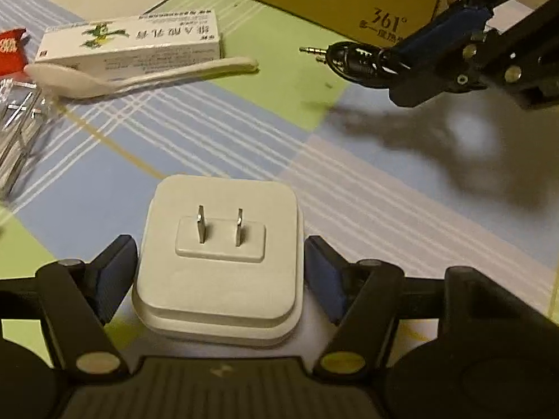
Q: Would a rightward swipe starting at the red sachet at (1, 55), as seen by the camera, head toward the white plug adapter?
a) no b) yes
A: b
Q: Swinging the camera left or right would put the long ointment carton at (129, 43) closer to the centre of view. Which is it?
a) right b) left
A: b
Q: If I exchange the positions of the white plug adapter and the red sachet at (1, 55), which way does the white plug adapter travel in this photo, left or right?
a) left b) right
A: a
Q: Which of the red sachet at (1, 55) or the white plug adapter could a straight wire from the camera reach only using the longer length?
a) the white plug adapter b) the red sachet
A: b
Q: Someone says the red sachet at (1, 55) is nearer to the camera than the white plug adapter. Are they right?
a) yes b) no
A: b
